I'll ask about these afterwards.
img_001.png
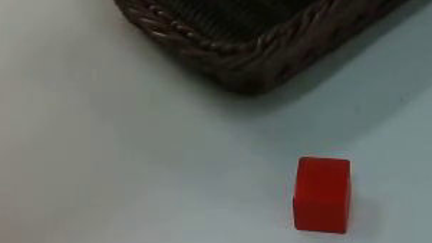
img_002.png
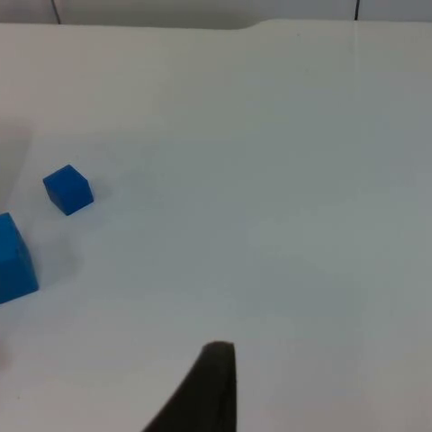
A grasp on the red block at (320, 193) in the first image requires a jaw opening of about 30 millimeters.
